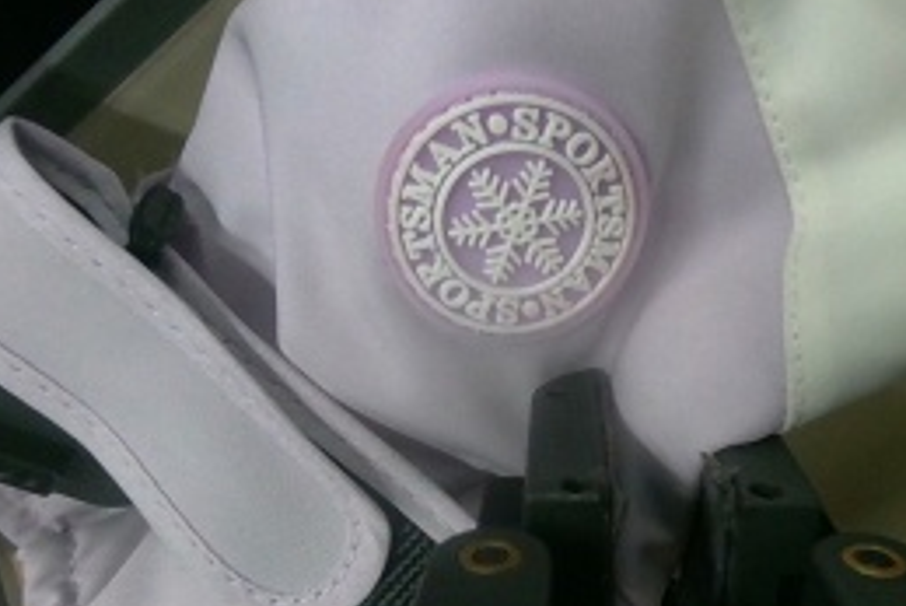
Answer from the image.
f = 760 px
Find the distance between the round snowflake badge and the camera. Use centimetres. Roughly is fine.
8 centimeters
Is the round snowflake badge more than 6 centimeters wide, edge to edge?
No
